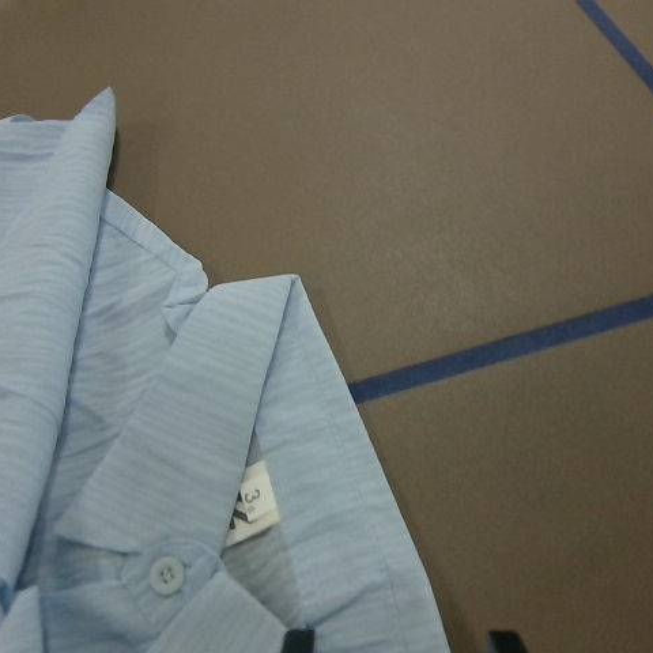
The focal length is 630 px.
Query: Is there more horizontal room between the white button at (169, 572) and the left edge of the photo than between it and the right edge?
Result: No
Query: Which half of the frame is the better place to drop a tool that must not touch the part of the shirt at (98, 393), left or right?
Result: Right
